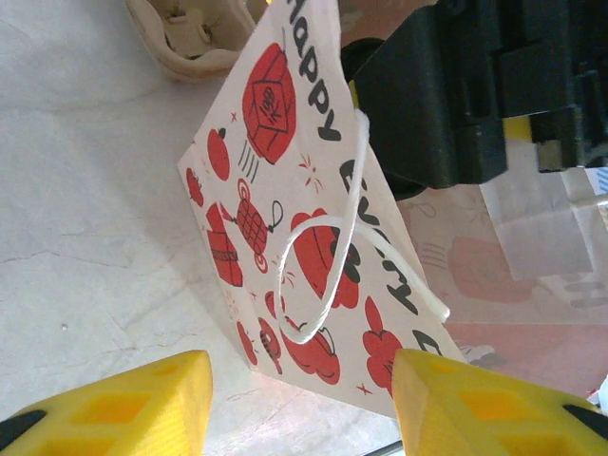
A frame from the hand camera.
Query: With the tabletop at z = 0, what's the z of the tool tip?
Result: 260 mm.
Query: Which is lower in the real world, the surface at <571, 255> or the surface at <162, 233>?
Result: The surface at <162, 233>.
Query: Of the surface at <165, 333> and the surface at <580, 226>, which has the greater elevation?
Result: The surface at <580, 226>.
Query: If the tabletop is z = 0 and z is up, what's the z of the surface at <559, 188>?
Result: 245 mm.
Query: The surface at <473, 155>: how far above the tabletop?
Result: 276 mm.
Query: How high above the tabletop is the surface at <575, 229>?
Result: 248 mm.
